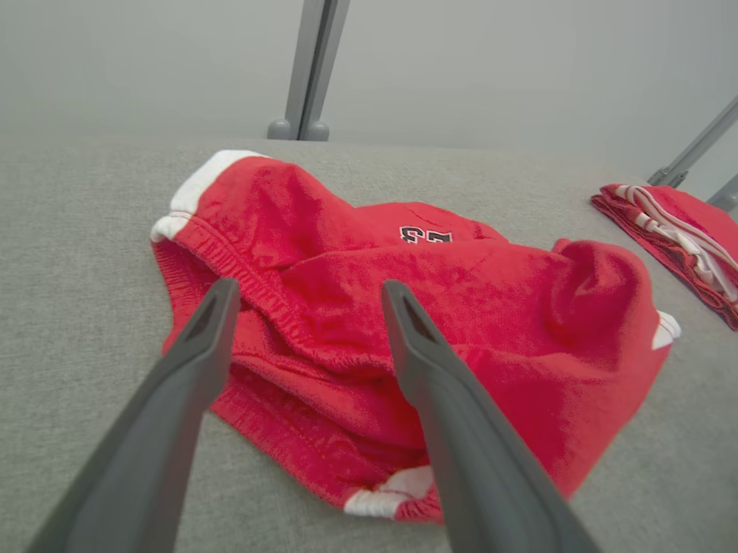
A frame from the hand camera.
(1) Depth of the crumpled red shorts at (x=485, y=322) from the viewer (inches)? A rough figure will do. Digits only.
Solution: 8
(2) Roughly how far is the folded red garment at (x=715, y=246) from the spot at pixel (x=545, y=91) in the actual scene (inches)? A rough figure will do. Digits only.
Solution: 21
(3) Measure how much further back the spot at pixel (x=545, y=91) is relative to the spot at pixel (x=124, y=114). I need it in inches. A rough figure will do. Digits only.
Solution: 10
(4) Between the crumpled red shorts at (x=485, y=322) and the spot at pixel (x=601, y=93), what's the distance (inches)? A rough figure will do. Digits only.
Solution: 34
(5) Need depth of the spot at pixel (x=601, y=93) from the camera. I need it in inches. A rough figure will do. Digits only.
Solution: 32
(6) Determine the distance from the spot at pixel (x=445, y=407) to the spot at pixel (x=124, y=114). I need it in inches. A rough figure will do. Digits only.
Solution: 25
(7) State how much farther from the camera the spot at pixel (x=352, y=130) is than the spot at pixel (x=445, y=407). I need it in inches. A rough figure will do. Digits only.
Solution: 24
